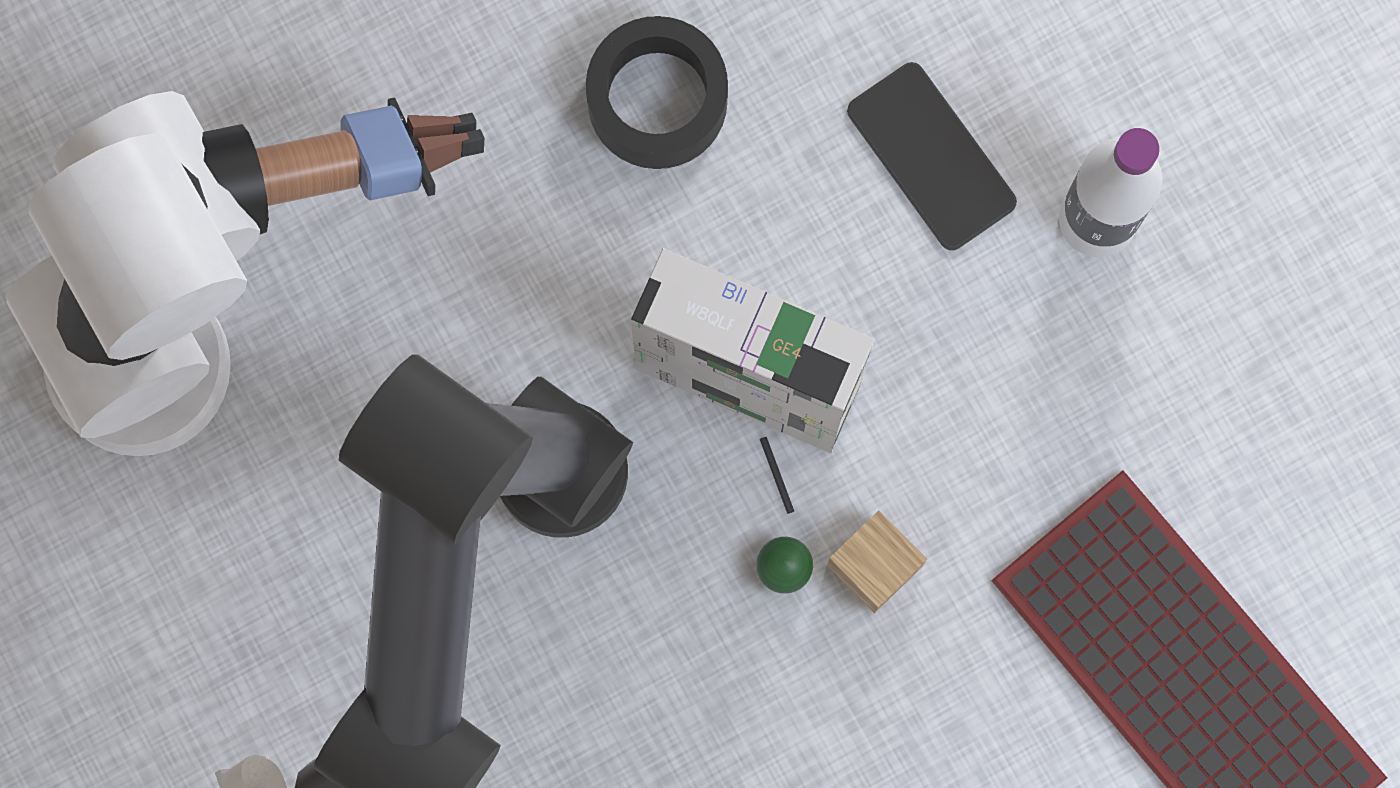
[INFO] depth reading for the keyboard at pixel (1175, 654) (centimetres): 247
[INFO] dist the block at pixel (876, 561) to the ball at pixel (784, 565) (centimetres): 7
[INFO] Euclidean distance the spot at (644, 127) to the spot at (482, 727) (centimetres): 48
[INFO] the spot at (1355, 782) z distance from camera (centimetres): 245
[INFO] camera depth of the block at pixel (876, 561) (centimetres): 244
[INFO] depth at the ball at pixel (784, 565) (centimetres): 245
